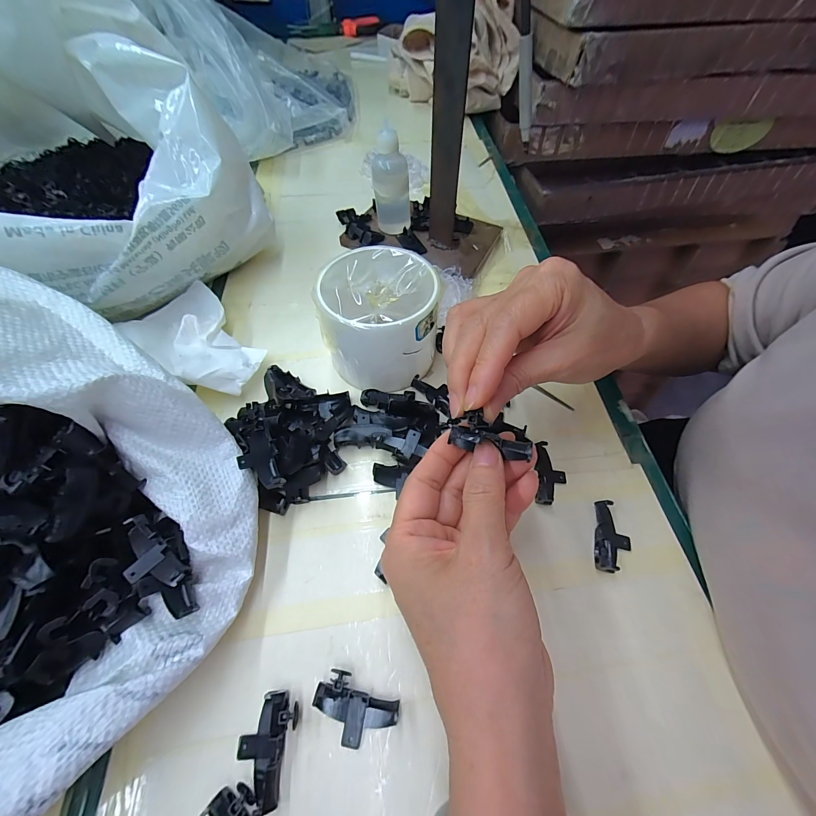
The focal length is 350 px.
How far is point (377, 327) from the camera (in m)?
0.233
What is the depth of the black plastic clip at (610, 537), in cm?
21.5
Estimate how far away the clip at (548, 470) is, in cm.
23.7
